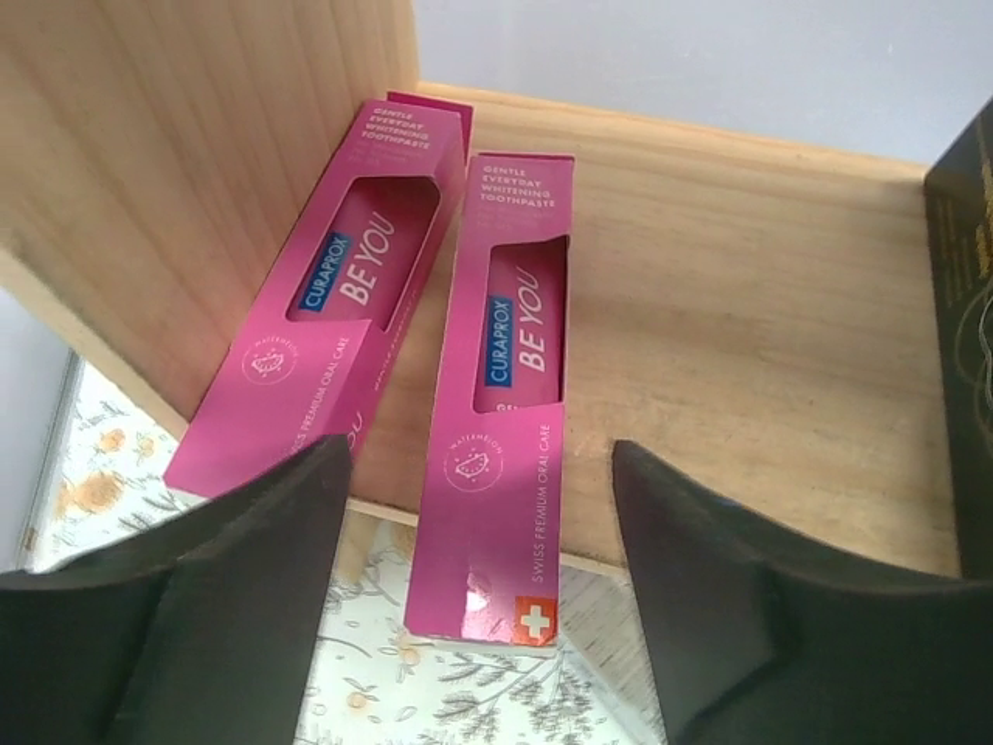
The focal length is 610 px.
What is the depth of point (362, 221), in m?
0.20
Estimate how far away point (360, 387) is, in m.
0.18
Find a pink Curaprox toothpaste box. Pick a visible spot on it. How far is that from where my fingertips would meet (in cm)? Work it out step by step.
Where the fingertips would meet: pixel (478, 452), depth ≈ 14.9 cm
Pink Curaprox toothpaste box: pixel (307, 363), depth ≈ 17.2 cm
Forward = object depth − fingertip depth = 17.2 − 14.9 = 2.3 cm
Right of the fingertips ≈ -4.8 cm
Down from the fingertips ≈ -2.2 cm
Straight-line distance = √(forward² + right² + down²) = √(2.3² + (-4.8)² + (-2.2)²) = 5.8 cm
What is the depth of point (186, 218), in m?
0.14
